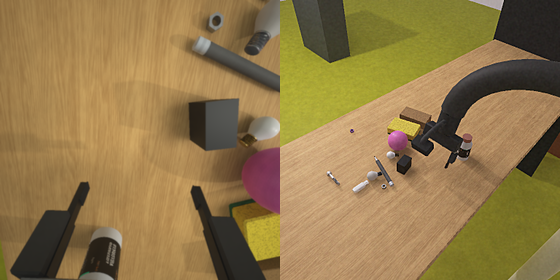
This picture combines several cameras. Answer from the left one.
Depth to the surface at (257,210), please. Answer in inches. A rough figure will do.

Around 7 inches

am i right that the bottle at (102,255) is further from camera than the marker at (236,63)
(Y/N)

Y

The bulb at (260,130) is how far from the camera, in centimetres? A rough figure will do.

Around 14 centimetres

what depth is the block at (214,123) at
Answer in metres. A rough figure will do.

Around 0.12 metres

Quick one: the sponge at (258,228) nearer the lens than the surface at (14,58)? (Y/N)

N

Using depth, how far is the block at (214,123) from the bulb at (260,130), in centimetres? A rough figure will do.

Around 6 centimetres

